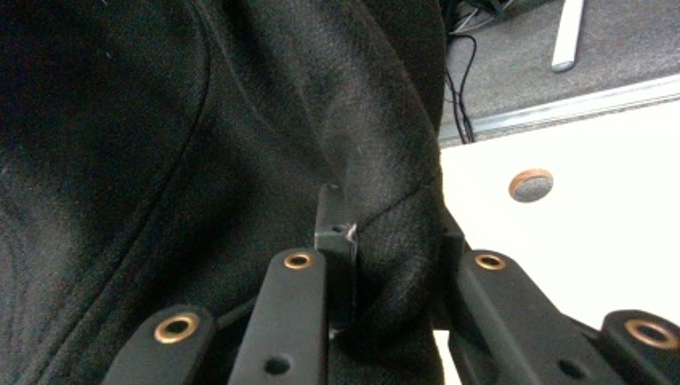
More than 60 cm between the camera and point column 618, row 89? yes
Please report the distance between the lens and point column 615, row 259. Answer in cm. About 31 cm.
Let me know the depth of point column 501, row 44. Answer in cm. Looks like 155 cm.
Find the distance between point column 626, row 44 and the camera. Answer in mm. It's 1128 mm away.
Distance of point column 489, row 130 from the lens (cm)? Close to 132 cm.
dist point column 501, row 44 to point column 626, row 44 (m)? About 0.51 m.
